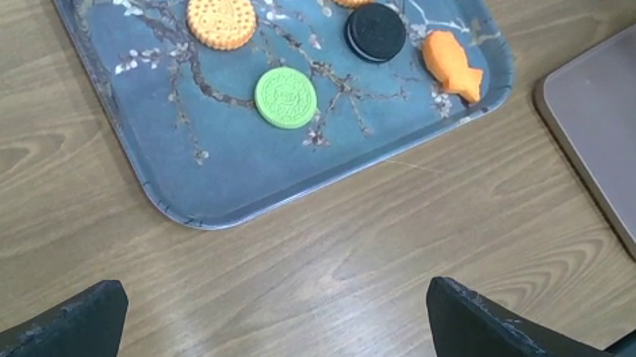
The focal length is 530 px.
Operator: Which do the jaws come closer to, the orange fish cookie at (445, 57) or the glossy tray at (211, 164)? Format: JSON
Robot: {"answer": "glossy tray"}
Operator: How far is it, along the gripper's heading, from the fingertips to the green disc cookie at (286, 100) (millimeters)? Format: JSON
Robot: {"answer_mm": 226}
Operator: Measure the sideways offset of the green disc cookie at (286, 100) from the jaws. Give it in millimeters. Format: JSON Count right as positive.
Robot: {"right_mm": 7}
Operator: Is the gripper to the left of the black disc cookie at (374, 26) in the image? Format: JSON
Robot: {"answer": true}
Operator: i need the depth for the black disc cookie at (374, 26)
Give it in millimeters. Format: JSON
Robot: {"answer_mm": 399}
